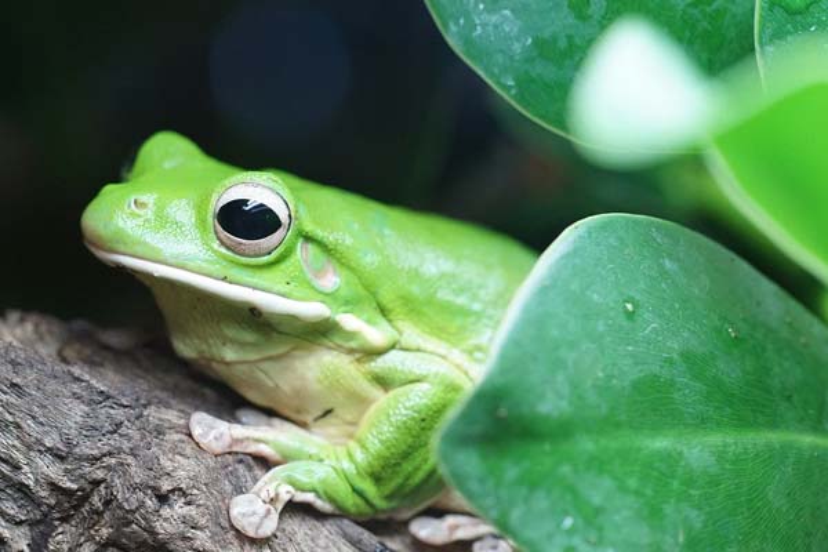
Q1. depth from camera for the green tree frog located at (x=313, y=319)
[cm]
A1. 18.3

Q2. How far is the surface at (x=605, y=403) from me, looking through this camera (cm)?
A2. 13.8

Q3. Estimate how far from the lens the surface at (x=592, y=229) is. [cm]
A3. 14.4

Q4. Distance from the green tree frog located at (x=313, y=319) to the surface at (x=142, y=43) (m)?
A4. 0.082

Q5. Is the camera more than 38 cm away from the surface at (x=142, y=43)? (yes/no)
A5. no

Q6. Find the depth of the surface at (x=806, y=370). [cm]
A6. 16.0

